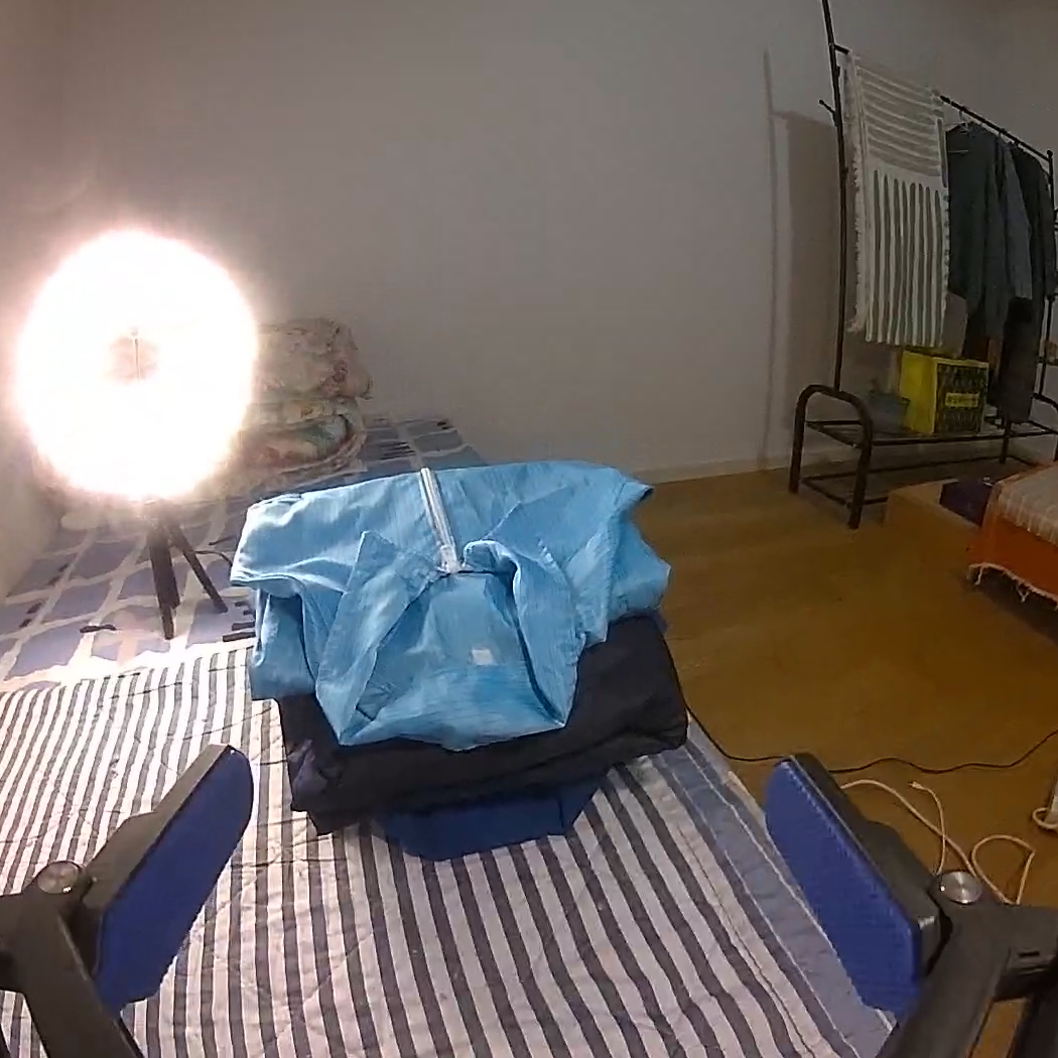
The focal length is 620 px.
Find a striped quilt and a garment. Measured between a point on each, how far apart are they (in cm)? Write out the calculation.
Striped quilt: at (625, 994), depth ≈ 31.9 cm
Garment: at (439, 607), depth ≈ 43.0 cm
Gap in the image plane ≈ 27.1 cm
Depth gap = 43.0 - 31.9 = 11.1 cm
Straight-line distance = √(gap in the image plane² + depth gap²) = √(27.1² + 11.1²) = 29.3 cm
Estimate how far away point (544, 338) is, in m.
1.77
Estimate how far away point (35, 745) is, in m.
0.52
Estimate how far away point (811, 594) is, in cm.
136.5
